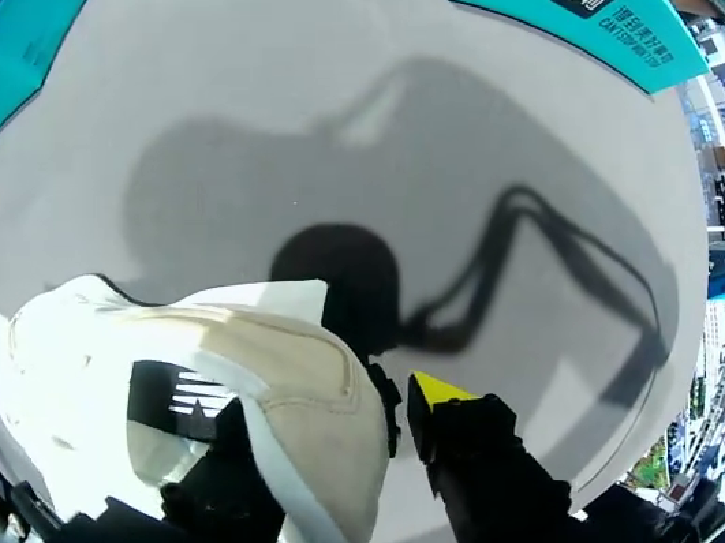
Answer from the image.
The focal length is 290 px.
In the depth comparison of the surface at <246, 356> and the surface at <515, 115>, the closer one is the surface at <246, 356>.
The surface at <335, 253> lies at a distance from the surface at <246, 356> of about 8.9 centimetres.
The surface at <411, 463> and the surface at <515, 115> sit about 25.6 centimetres from each other.
The 3D distance between the surface at <378, 109> and the surface at <529, 161> comes to 10.9 centimetres.
As far as I can tell, the surface at <529, 161> is 16.7 centimetres from the camera.
